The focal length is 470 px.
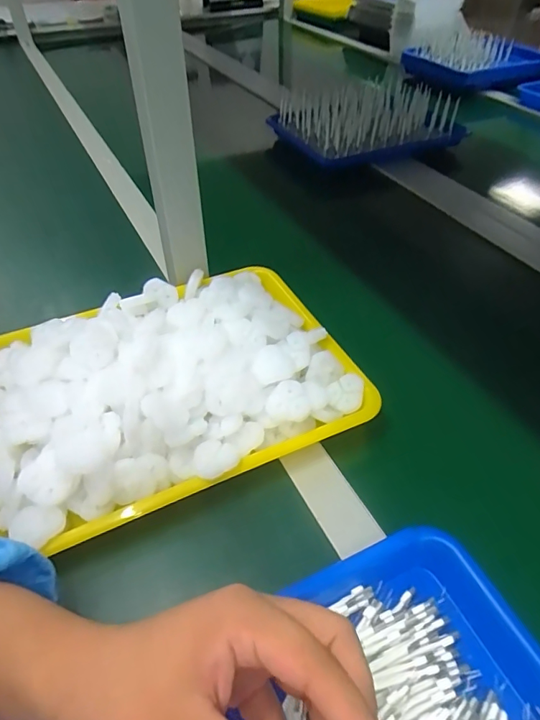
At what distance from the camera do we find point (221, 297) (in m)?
0.467

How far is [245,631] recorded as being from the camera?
0.659 ft

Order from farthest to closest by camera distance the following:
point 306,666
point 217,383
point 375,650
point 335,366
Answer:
point 335,366
point 217,383
point 375,650
point 306,666

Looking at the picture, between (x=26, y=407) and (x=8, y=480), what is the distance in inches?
2.38

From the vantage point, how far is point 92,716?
199mm

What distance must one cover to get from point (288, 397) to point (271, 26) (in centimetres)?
202.5

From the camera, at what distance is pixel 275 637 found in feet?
0.650

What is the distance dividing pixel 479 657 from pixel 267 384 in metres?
0.239

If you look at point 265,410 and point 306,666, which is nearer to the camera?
point 306,666

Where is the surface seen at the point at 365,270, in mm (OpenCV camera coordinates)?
(208, -194, 1029)

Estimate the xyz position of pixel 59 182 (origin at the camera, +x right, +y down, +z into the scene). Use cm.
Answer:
(-41.8, -35.3, 93.9)

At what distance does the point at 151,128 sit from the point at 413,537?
58.7 cm

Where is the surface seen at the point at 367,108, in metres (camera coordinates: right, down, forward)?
(0.180, -0.464, 0.875)

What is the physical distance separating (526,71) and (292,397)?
1.266 m

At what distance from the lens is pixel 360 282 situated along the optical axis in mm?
1049

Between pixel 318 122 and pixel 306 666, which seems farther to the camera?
pixel 318 122

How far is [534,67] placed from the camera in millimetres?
1193

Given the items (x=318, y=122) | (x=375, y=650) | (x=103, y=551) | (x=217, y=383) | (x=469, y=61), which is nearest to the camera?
(x=375, y=650)

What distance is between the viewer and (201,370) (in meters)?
0.401

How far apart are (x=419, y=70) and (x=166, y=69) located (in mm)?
1023

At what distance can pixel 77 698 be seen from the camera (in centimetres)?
20.3

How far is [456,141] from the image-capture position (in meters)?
0.895

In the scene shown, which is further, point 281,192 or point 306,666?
point 281,192
